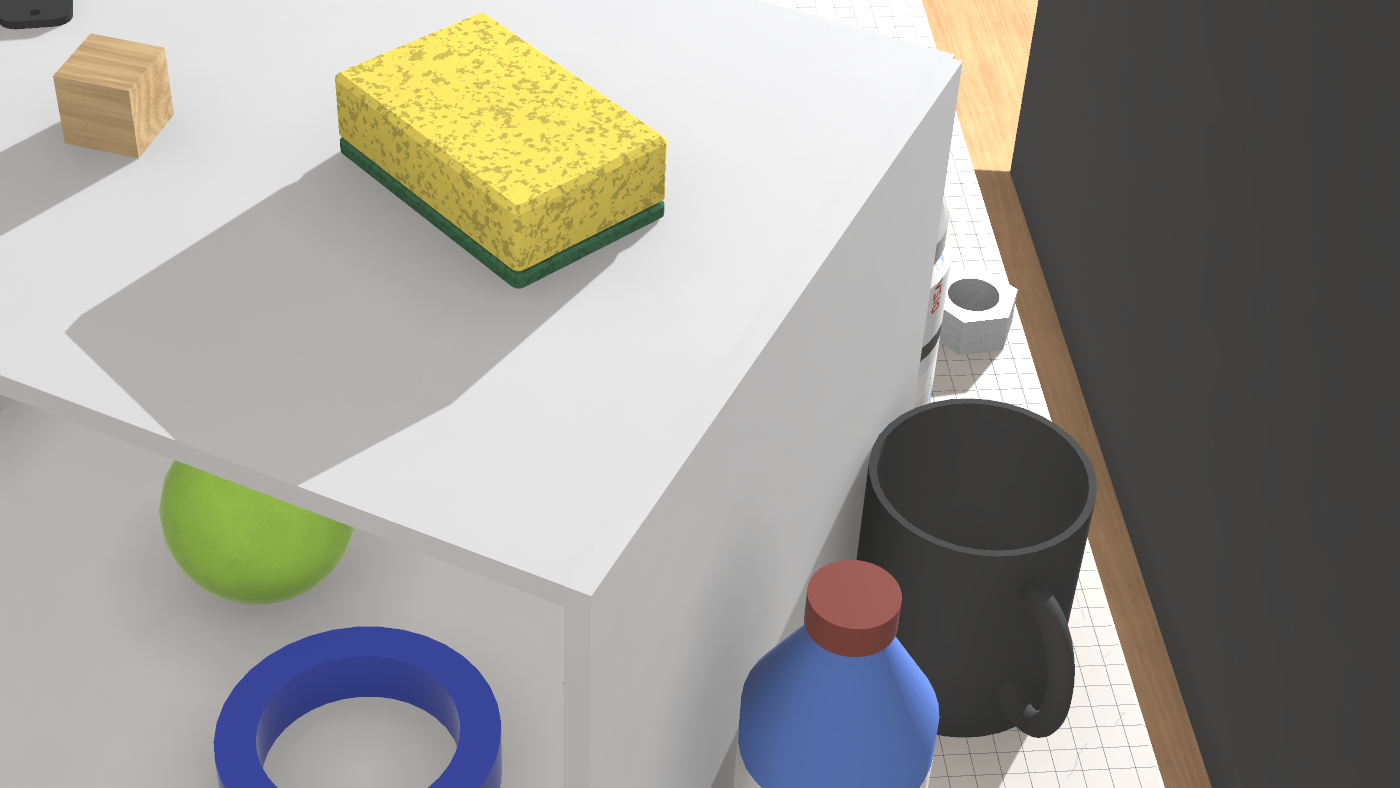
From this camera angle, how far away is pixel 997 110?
2400 mm

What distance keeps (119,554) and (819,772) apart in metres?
0.36

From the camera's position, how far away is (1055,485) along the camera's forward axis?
2.954ft

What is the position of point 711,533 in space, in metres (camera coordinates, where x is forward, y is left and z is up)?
(0.703, -0.004, -0.043)

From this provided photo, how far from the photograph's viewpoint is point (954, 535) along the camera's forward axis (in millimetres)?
946

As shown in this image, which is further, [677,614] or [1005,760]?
[1005,760]

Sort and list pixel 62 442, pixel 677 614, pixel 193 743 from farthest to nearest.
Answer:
1. pixel 62 442
2. pixel 193 743
3. pixel 677 614

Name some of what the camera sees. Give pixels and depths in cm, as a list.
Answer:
- nut (977, 311): 107.1 cm
- bottle (839, 694): 71.8 cm

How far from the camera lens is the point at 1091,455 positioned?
2003mm

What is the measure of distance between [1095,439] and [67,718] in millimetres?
1290

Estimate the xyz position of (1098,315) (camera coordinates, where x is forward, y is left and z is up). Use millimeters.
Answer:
(2004, -353, 70)

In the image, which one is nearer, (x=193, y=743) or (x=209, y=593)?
(x=193, y=743)

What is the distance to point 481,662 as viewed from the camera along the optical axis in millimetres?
910

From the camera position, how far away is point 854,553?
910mm

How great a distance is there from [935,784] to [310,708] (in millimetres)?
247

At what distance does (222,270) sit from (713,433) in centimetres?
16.6

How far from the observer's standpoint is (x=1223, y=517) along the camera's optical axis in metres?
1.68

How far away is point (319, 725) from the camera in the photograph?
88.2 cm
